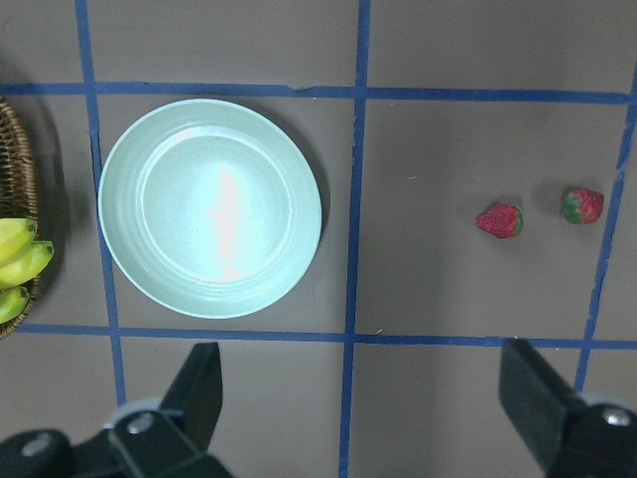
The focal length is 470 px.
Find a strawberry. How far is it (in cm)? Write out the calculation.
Pixel: (503, 221)
Opposite edges: (476, 221), (523, 221)
Apparent size = 523 - 476 = 47 px
True size ~ 3.9 cm
Distance from the camera = focal length * true size / apparent size = 470 * 3.9 / 47 = 39.0 cm
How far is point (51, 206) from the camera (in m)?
0.436
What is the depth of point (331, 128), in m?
0.413
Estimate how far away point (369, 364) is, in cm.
47.4
